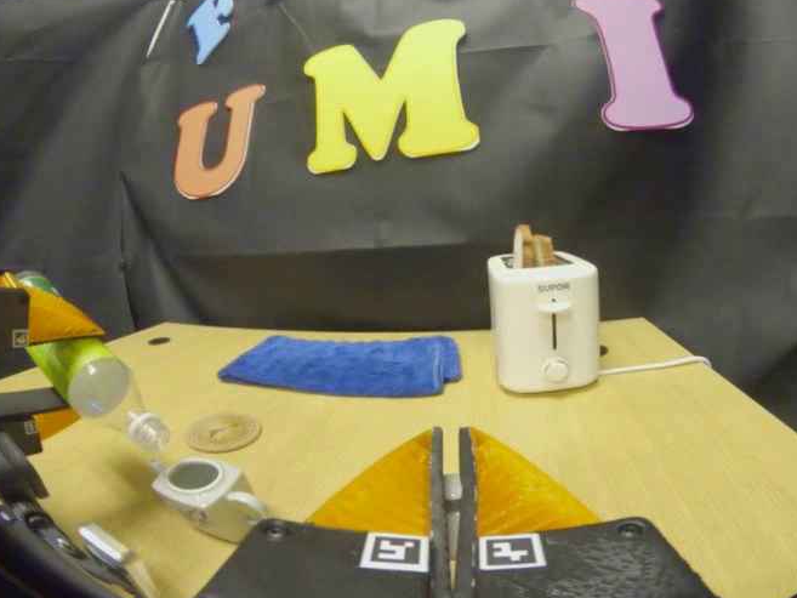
which direction does the blue cloth located at 388,368 need to be dragged to reach the white toaster, right or left?
[a] left
[b] right
b
I'm curious, is the white toaster wider than 25 cm?
[a] Yes
[b] No
b
